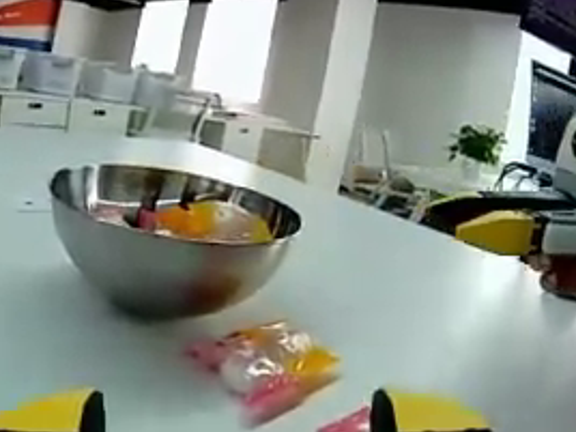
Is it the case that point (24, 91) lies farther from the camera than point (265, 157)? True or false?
false
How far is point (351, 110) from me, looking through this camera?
4.81 m
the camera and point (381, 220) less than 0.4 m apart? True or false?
false
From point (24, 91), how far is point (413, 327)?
2.43 m
